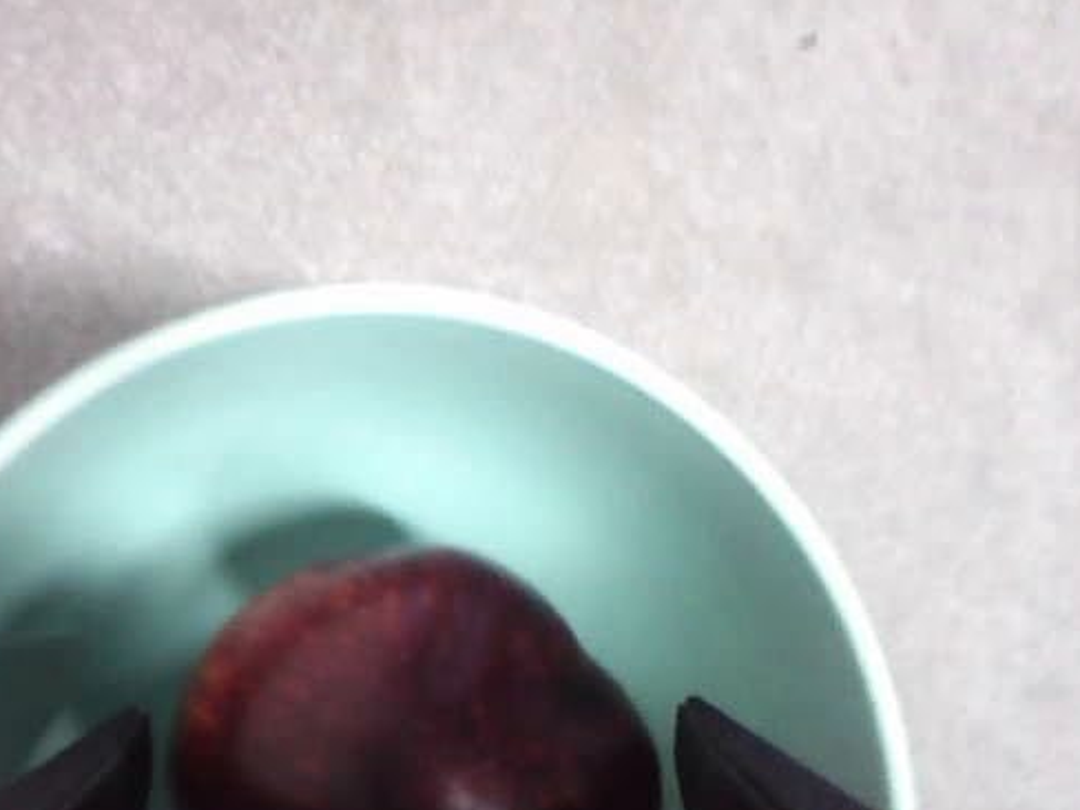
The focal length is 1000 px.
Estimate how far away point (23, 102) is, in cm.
17.7
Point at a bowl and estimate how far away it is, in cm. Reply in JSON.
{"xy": [355, 432], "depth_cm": 15.2}
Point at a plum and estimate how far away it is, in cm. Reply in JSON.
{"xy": [419, 784], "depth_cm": 10.4}
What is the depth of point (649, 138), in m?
0.198
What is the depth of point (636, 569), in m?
0.147
